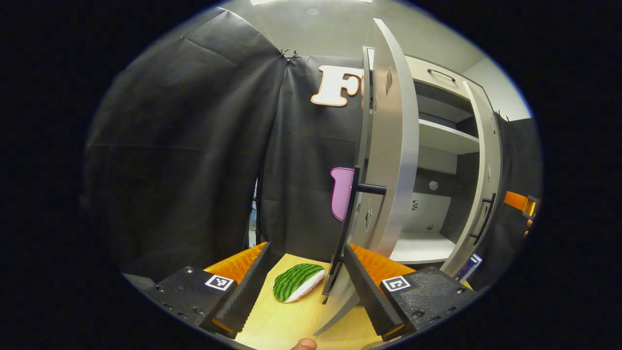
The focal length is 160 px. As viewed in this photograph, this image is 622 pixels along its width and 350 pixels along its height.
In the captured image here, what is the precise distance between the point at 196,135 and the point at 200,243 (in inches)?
15.01

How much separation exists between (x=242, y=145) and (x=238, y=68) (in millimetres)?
359

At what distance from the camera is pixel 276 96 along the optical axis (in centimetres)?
66.6

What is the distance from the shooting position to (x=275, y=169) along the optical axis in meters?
0.71

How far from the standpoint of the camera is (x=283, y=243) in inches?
30.39

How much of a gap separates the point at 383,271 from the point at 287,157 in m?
0.69

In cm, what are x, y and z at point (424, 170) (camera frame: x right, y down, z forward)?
(48.5, -3.0, 53.4)

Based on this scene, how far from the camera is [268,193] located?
2.304ft

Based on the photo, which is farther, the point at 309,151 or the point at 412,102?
the point at 309,151

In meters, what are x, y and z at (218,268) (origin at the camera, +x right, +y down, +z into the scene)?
(-0.066, 0.074, 0.078)

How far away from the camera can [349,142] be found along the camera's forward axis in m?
0.67

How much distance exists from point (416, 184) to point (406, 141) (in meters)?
0.58

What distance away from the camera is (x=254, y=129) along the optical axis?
57.8 cm

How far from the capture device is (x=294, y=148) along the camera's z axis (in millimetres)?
724

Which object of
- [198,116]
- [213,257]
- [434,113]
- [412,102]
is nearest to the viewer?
[412,102]

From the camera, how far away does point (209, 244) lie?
40.2 cm

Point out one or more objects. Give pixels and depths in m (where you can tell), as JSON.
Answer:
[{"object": "wooden table", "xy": [281, 325]}, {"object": "shelf", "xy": [447, 135]}, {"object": "watermelon-patterned coaster", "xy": [297, 282], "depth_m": 0.409}]

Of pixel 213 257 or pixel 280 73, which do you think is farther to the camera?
pixel 280 73
